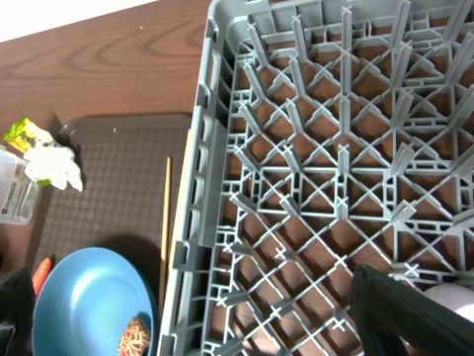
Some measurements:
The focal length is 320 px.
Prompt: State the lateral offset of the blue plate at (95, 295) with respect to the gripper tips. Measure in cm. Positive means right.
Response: -15.2

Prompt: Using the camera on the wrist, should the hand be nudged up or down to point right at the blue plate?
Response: down

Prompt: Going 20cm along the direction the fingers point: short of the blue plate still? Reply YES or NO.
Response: YES

